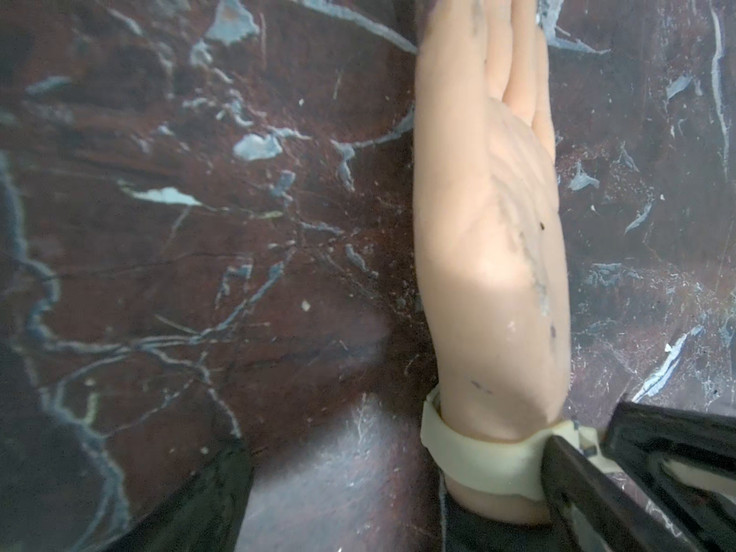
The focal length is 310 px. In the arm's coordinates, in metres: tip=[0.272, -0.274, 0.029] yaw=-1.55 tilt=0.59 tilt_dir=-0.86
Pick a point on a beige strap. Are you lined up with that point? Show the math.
Beige strap: at (497, 468)
Where the gripper would land: (363, 412)
Error right in the picture ≈ 0.027 m
Error up in the picture ≈ -0.005 m
Picture right, in the arm's axes = (cos(yaw), sin(yaw)) = (cos(-1.55), sin(-1.55)) = (0.021, -1.000)
Picture up, in the arm's axes = (-sin(yaw), cos(yaw)) = (1.000, 0.021)
Move = error right × picture right + error up × picture up = 0.027 × (0.021, -1.000) + (-0.005) × (1.000, 0.021) = (-0.004, -0.027) m
New position = tip + move = (0.272, -0.274) + (-0.004, -0.027) = (0.268, -0.301) m
Distance to move = √((-0.004)² + (-0.027)²) = 0.027 m
Lined up (within 0.02 m)? 0.027 ≥ 0.02, so no
